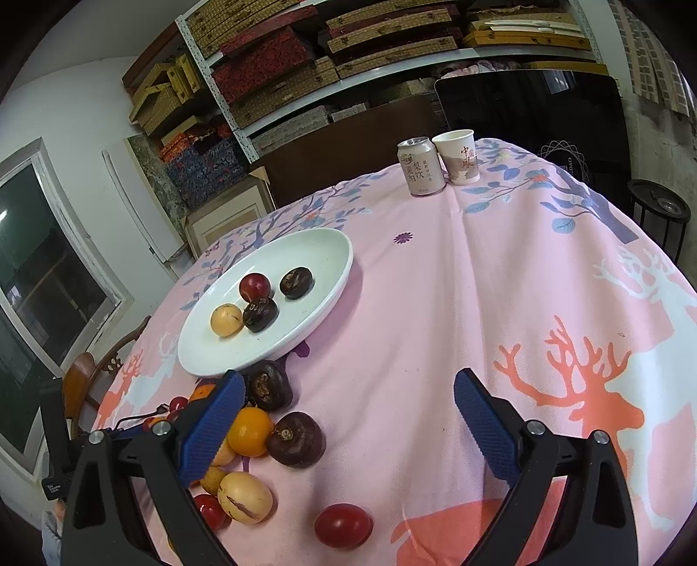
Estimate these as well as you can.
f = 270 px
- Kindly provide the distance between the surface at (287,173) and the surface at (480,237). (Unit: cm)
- 110.7cm
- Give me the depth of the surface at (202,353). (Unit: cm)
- 29.5cm
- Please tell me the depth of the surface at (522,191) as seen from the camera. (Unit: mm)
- 287mm
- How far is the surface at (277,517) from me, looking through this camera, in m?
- 0.135m
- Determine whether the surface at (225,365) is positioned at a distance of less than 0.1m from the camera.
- nope
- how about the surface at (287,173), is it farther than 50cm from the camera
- yep
